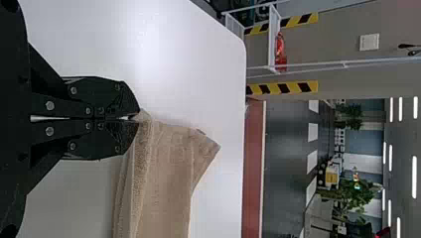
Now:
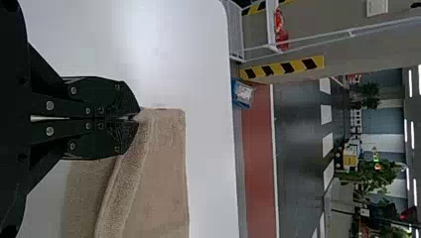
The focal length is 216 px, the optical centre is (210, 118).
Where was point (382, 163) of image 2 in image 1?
[361, 183]
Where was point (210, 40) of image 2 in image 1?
[232, 76]
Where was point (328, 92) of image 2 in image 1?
[316, 111]
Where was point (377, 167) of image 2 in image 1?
[357, 186]
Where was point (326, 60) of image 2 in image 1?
[319, 86]
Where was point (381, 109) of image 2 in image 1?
[364, 131]
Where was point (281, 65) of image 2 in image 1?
[278, 86]
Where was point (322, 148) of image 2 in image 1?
[306, 164]
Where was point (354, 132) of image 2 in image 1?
[338, 150]
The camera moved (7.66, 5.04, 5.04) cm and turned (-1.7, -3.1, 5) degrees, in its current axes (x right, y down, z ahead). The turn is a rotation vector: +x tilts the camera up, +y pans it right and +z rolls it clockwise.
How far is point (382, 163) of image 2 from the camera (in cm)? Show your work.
Match in image 1: (361, 183)
Lens distortion: small
With the camera's turn undone = (361, 183) rotated by (1.7, 3.1, -5) degrees = (383, 164)
Shift in x = 383 - 382 = 1 px, too small to triangulate
Depth by eye ≈ 756.5 cm
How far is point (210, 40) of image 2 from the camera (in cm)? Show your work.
Match in image 1: (232, 76)
Lens distortion: small
With the camera's turn undone = (232, 76) rotated by (1.7, 3.1, -5) degrees = (240, 67)
Shift in x = 240 - 210 = 30 px
Pixels from centre = 240 - 210 = 30 px
Depth = (focal length · move right - pixels from centre · move ahead) / shift = (216 · 7.66 - 30 · 5.04) / 30 = (1654.56 - 151.2) / 30 = 1503.36 / 30 = 50.1 cm
